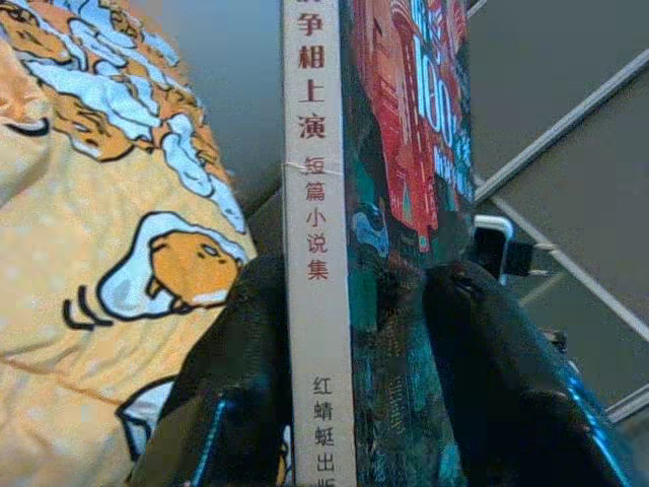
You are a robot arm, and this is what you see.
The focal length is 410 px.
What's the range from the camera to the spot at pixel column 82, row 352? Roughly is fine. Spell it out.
thirty-one centimetres

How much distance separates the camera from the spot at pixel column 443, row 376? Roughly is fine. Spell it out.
nine centimetres

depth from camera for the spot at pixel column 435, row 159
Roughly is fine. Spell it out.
sixteen centimetres

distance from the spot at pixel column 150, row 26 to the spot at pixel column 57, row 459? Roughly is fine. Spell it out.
one hundred eighteen centimetres

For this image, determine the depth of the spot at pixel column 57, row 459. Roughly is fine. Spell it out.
twenty-seven centimetres

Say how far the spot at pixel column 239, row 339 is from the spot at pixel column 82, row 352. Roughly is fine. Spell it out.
thirty centimetres

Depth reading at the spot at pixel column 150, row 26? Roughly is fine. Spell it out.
one hundred thirteen centimetres

